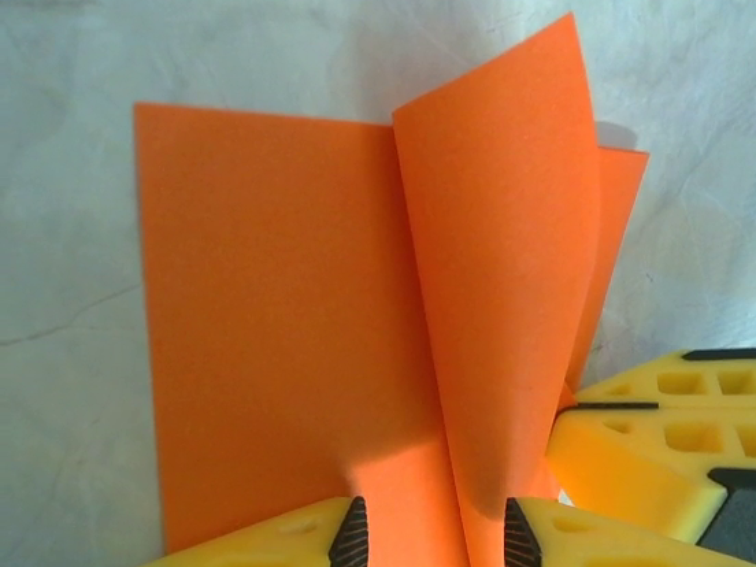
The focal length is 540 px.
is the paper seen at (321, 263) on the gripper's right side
Nope
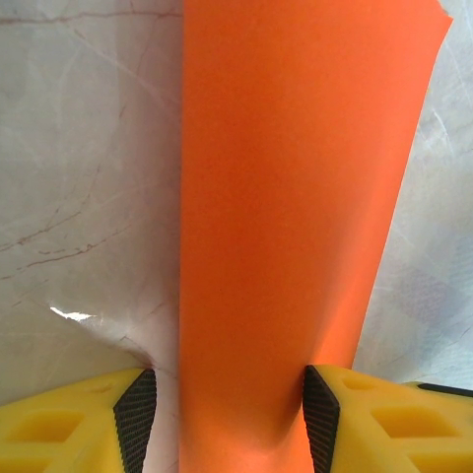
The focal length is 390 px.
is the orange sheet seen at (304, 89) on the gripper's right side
Yep
